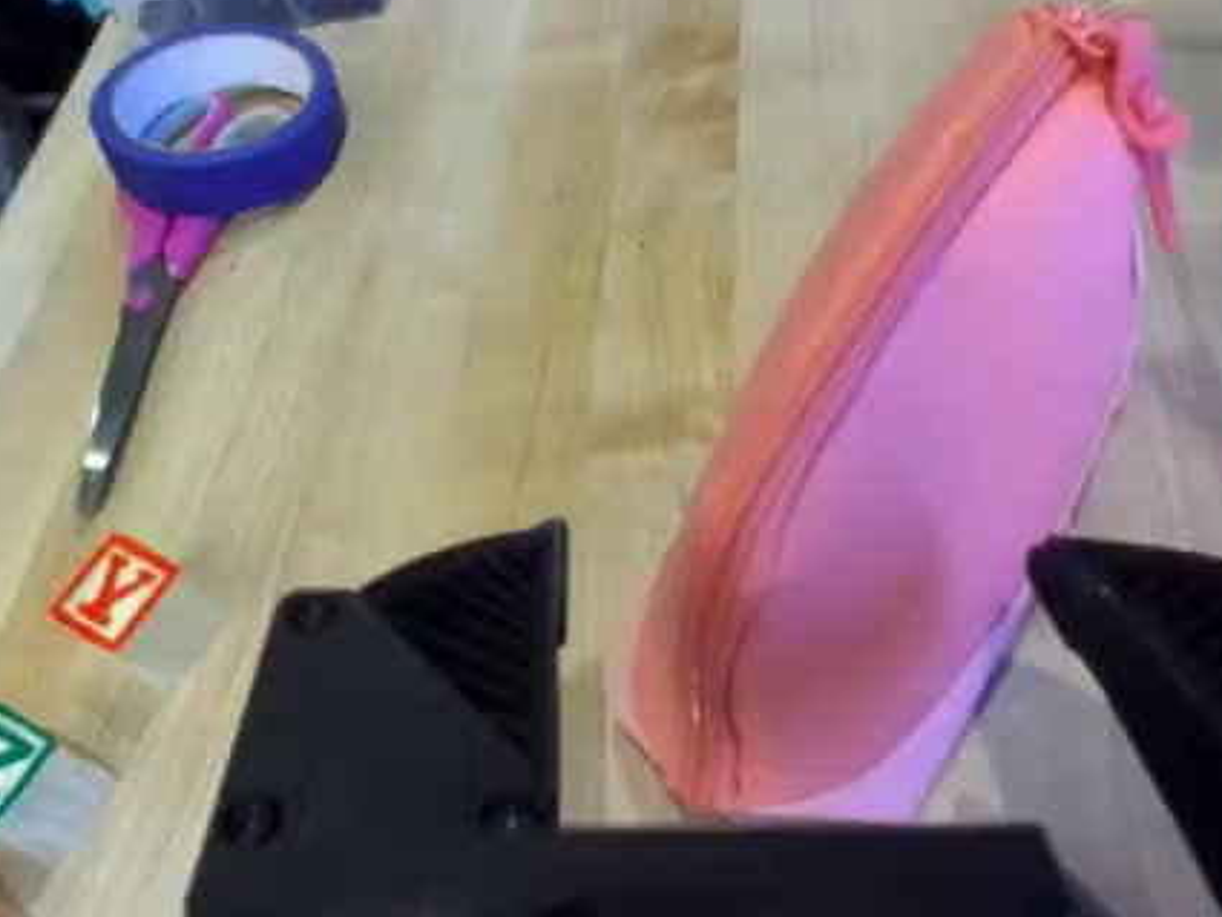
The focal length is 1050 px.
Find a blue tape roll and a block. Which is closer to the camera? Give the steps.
Blue tape roll: pixel (265, 173), depth ≈ 40.4 cm
Block: pixel (130, 607), depth ≈ 29.2 cm
Compare the depths: 29.2 < 40.4
Closer to the camera: block
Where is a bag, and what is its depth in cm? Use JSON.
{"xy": [915, 424], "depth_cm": 21.9}
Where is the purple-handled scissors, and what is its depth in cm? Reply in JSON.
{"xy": [168, 237], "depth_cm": 40.8}
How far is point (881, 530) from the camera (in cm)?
21.4
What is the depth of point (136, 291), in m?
0.395
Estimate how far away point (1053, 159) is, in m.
0.247
